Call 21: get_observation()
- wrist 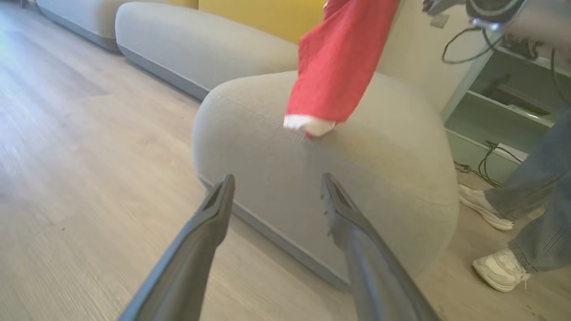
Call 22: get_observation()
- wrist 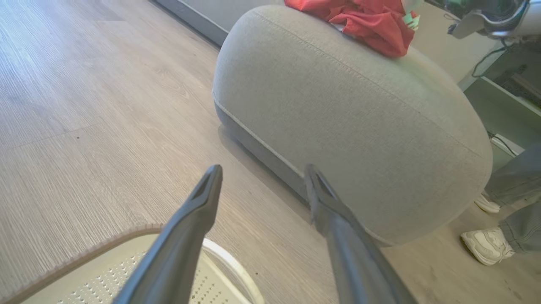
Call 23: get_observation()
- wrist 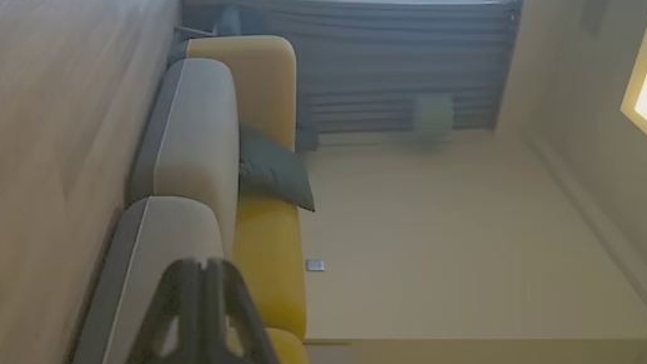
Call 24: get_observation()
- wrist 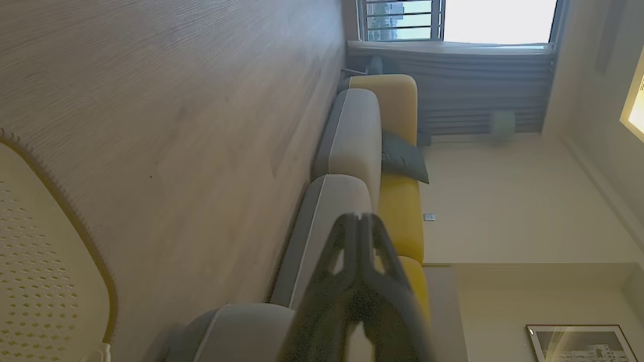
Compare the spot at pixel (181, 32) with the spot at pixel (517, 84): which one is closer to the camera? the spot at pixel (181, 32)
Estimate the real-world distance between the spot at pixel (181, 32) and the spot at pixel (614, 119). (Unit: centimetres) 403.3cm
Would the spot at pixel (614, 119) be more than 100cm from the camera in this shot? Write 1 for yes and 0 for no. 1
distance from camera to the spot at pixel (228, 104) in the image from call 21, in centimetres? 45.7cm
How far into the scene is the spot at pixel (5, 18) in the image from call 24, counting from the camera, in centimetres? 53.8cm
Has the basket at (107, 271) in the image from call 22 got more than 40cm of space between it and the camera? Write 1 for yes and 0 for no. 0
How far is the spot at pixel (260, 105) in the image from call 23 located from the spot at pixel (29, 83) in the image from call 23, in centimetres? 205.0cm
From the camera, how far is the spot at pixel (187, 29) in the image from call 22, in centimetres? 109.8cm
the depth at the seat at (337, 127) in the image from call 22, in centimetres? 36.7cm
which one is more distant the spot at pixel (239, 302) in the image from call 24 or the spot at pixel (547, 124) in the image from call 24 the spot at pixel (547, 124) in the image from call 24
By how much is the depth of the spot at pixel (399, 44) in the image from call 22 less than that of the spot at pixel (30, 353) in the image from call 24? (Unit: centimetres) 11.8cm
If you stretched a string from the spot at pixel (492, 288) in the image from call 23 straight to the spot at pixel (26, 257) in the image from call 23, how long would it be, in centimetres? 254.3cm
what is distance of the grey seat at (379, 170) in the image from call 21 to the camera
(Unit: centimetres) 35.8cm
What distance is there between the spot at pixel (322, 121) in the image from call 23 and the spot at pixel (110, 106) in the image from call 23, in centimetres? 256.3cm
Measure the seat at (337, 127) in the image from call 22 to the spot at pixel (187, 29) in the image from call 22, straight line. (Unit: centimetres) 109.2cm
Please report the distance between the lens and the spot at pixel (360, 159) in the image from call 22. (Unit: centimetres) 36.2cm
